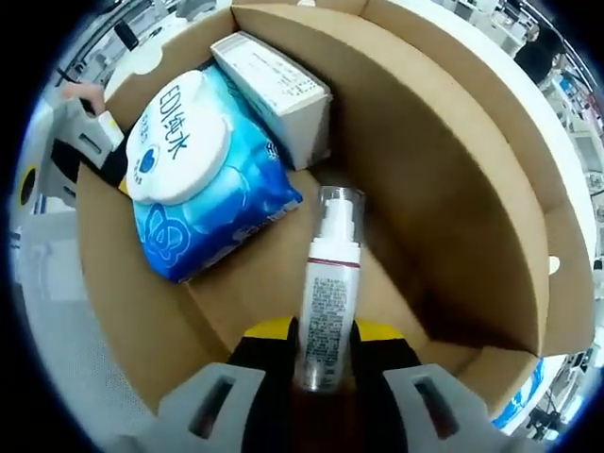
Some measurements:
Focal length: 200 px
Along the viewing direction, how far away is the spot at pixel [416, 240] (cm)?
9.8 centimeters

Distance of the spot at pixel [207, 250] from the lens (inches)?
3.6 inches

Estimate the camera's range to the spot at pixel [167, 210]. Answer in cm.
7.8 centimeters

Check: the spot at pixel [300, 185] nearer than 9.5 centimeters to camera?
no

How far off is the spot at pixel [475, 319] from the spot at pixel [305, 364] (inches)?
3.8 inches

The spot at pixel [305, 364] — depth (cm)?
9.1 centimeters

